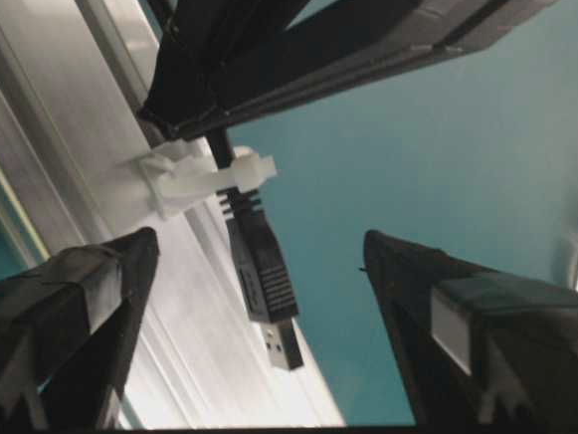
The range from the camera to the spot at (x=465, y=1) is 0.10m.
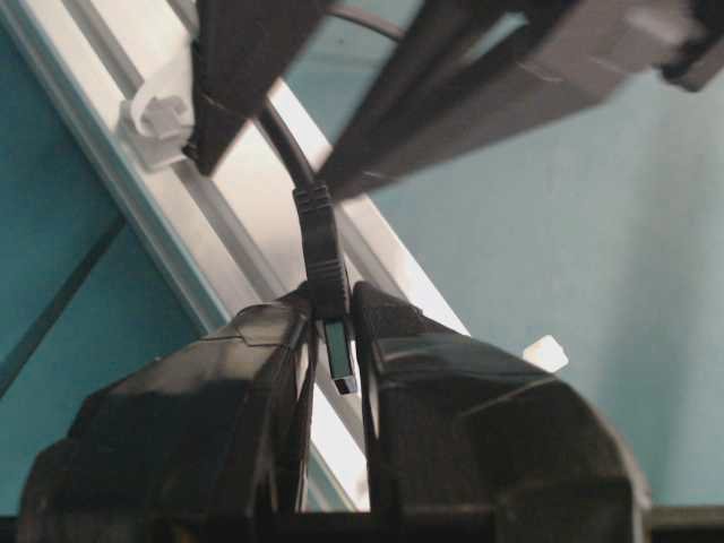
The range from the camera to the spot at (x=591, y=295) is 0.26m.
